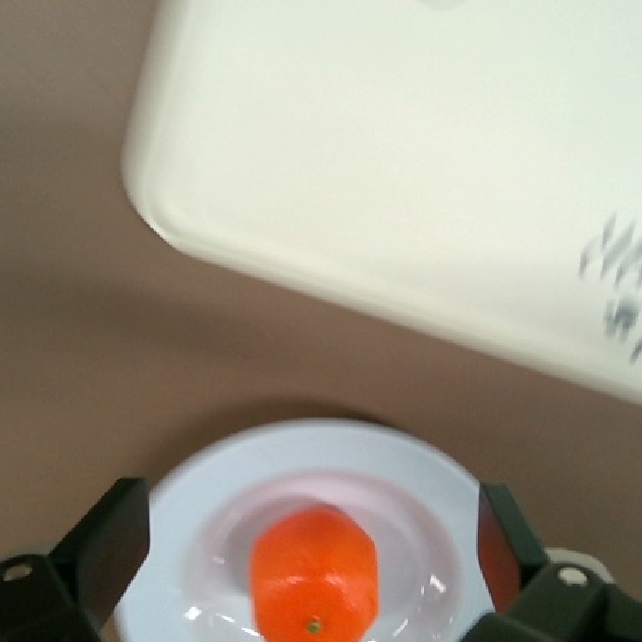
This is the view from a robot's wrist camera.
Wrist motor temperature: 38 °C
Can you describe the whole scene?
A small orange citrus fruit sits on a shiny white plate between the two dark jaws of a gripper. Above it is a large cream-coloured object with rounded corners and some blurry grey markings. Both rest on a plain brown surface.
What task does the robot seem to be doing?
Picking up or placing fruit
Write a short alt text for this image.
A gripper hovers over an orange citrus fruit on a white plate, with a pale tray-like object nearby.
camera to the plate at x=201, y=505 distance pls
approximately 296 mm
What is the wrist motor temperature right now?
The wrist motor temperature is 38 °C.
